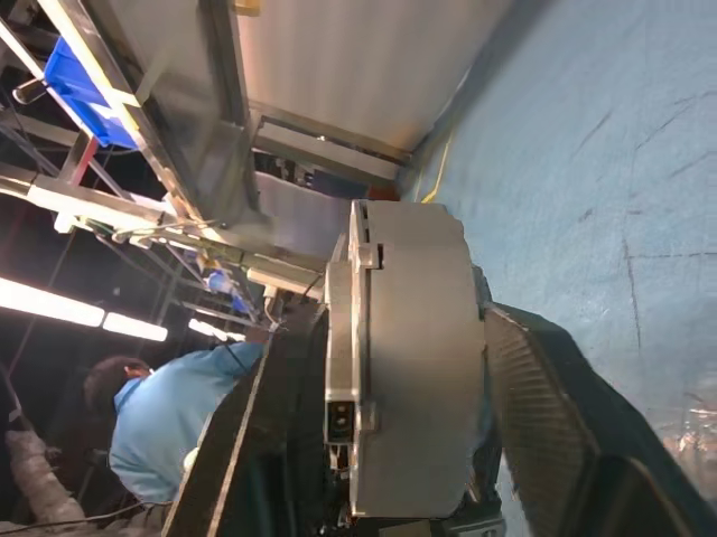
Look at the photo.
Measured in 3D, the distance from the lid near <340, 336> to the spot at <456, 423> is 3 centimeters.
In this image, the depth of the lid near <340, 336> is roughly 10 centimeters.
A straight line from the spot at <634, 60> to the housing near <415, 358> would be 27 centimeters long.
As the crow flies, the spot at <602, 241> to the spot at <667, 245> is 5 centimeters.
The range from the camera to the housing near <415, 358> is 9 centimeters.
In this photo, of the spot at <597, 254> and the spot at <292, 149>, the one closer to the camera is the spot at <597, 254>.
